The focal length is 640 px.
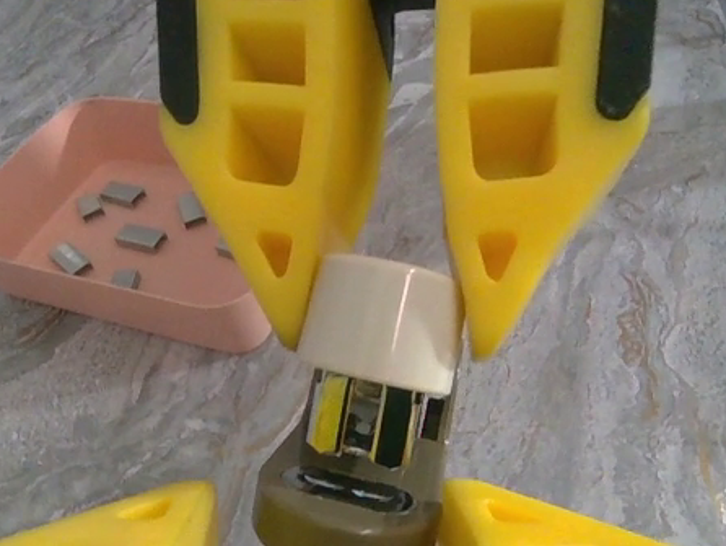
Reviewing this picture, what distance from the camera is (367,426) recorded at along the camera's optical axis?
0.276 ft

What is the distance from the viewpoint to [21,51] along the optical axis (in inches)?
20.68

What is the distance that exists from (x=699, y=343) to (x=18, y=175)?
1.161 feet

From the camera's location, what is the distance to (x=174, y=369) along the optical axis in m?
0.293

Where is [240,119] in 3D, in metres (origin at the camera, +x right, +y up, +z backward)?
(-0.017, 0.021, -0.087)

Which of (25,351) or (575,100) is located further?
(25,351)

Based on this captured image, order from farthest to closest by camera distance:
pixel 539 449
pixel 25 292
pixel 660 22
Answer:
pixel 660 22 > pixel 25 292 > pixel 539 449

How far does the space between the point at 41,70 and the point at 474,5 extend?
51.9cm

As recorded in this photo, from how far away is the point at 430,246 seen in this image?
0.330 m

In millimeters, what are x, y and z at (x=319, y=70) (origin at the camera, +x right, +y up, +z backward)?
(-6, 26, -83)

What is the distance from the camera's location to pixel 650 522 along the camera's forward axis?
23.2 centimetres

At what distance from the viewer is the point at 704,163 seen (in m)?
0.353

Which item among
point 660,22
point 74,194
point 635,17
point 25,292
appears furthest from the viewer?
point 660,22

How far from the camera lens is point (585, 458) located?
0.250m

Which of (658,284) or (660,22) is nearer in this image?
(658,284)

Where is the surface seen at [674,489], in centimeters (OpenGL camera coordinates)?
(11.3, -7.9, -23.9)

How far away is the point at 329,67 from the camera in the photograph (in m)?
0.083

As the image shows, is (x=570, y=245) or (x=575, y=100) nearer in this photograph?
(x=575, y=100)

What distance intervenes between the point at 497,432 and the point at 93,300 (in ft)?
0.624

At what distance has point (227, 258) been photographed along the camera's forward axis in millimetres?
334

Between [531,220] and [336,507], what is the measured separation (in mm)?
44

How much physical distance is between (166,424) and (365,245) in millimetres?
133
